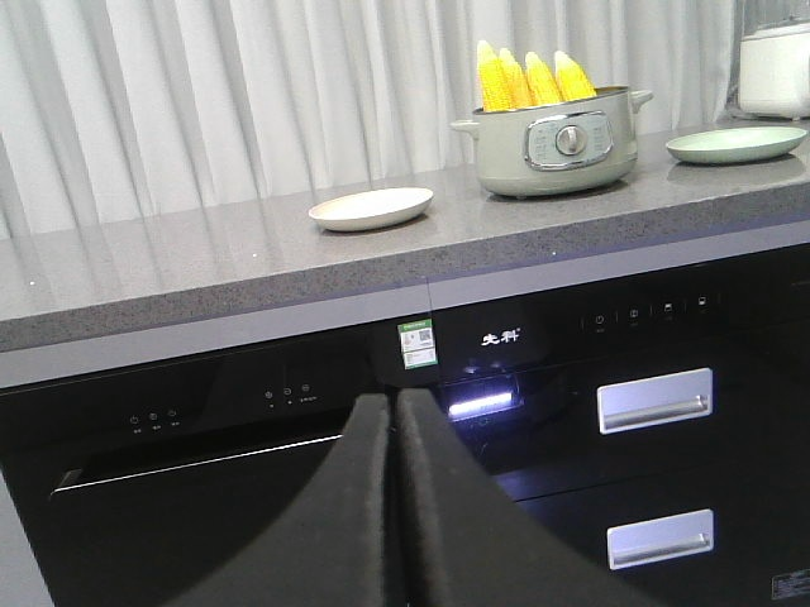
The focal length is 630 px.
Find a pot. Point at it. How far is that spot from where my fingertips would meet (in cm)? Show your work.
Where the fingertips would meet: at (390, 436), depth ≈ 12.0 cm
Pot: at (570, 146), depth ≈ 86.9 cm
Forward = object depth − fingertip depth = 86.9 − 12.0 = 74.9 cm
Right of the fingertips ≈ 24.9 cm
Down from the fingertips ≈ -21.5 cm
Straight-line distance = √(forward² + right² + down²) = √(74.9² + 24.9² + (-21.5)²) = 81.8 cm
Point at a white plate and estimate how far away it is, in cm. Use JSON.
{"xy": [370, 202], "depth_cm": 105.7}
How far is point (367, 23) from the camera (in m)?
1.30
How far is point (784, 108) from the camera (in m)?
1.26
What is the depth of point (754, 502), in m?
0.97
